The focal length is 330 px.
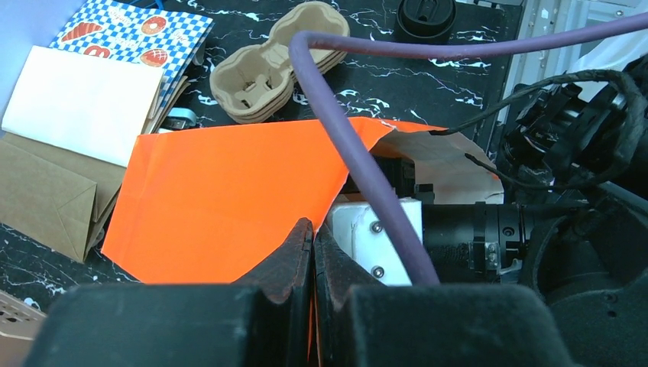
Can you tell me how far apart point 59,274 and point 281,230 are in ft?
1.586

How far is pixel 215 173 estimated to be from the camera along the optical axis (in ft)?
0.681

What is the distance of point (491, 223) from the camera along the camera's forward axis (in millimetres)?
195

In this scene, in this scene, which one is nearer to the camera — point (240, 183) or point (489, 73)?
point (240, 183)

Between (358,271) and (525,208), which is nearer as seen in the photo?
(358,271)

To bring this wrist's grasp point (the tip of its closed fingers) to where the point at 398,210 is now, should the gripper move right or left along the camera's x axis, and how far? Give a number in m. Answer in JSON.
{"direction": "right", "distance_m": 0.025}

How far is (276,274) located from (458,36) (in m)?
0.563

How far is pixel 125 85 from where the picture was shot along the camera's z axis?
0.482m

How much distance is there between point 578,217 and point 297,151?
149 millimetres

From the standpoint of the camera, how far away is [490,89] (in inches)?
19.29

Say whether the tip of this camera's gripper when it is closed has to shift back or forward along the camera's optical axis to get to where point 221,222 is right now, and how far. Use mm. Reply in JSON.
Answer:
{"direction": "forward", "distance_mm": 41}

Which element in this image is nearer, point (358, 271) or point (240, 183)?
point (358, 271)

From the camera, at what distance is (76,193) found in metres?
0.432

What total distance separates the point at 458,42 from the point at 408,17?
3.91 inches

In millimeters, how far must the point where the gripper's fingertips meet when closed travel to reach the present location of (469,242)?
105

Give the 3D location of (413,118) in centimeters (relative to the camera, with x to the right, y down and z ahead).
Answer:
(14.1, -10.1, 48.9)

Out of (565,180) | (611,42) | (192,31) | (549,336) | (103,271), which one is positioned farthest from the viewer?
(192,31)

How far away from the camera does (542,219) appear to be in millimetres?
186

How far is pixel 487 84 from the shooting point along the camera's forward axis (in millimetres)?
494

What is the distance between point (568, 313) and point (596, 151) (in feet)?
0.308

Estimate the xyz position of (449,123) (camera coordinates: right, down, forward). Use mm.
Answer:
(192, -92, 481)

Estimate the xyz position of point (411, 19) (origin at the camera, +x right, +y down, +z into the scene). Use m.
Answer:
(0.137, -0.244, 0.479)

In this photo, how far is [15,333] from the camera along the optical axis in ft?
1.227

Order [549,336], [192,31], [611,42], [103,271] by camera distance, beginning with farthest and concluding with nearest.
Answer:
[192,31]
[103,271]
[611,42]
[549,336]

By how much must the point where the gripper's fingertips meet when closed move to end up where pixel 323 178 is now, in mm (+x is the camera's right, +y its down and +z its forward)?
(5, -21, 3)

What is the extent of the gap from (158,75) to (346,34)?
0.274m

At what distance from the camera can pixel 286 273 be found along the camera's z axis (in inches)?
3.38
